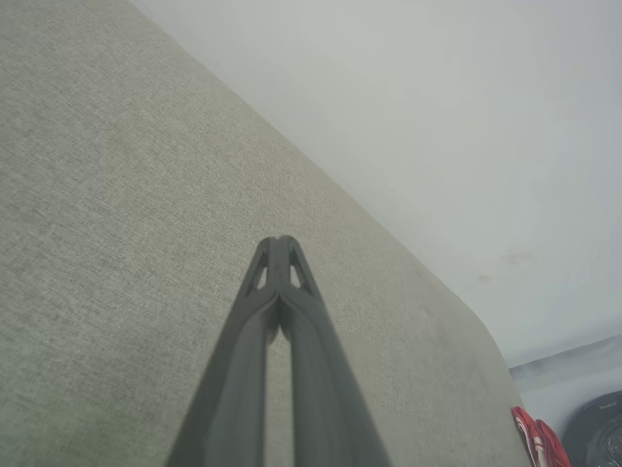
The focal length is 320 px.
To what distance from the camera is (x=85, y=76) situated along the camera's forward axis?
0.212 metres

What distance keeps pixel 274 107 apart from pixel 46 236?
530mm

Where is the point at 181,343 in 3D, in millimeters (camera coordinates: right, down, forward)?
(-71, 61, 172)

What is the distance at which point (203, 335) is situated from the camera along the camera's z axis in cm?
18.3

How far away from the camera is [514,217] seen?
2.458 feet

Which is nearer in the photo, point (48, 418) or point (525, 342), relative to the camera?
point (48, 418)

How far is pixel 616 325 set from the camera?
98.2cm

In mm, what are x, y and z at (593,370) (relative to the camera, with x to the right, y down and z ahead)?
(885, 430, 1003)

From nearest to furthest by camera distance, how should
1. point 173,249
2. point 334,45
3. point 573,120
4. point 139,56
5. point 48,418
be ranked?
point 48,418
point 173,249
point 139,56
point 334,45
point 573,120

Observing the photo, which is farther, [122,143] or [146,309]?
[122,143]

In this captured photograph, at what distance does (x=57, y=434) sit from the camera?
0.395 ft

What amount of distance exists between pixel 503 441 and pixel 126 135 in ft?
1.722

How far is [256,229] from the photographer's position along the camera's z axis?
259 millimetres

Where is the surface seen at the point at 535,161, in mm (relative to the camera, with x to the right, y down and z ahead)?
(461, -147, 658)

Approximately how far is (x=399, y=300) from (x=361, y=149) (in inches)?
14.87

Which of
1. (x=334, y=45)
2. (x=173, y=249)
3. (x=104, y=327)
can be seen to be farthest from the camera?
(x=334, y=45)

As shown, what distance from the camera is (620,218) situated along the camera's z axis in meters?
0.732

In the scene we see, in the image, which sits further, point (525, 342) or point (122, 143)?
point (525, 342)

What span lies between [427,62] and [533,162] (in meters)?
0.314

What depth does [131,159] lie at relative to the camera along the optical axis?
20.4 centimetres

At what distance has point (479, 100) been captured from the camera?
58.6cm

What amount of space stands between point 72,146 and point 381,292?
12.03 inches

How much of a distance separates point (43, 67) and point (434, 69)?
0.566m
